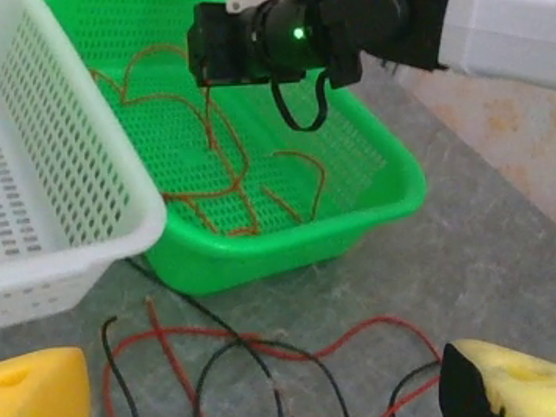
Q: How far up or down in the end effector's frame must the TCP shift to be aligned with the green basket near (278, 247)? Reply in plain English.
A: Shift 16.4 centimeters down.
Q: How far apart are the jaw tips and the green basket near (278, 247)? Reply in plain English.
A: That's about 31.3 centimeters.
